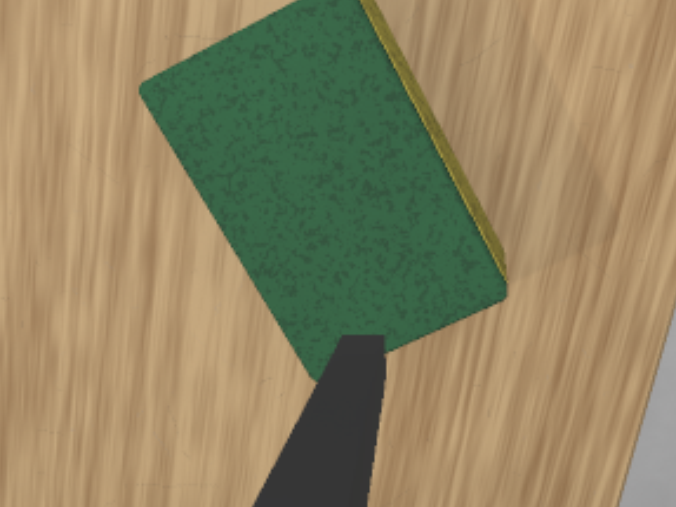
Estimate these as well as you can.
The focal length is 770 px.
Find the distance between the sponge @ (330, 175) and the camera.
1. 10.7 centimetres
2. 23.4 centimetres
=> 2
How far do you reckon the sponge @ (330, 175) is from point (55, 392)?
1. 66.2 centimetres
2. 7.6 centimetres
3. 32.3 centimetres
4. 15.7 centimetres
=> 4
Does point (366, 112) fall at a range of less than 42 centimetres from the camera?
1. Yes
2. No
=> 1
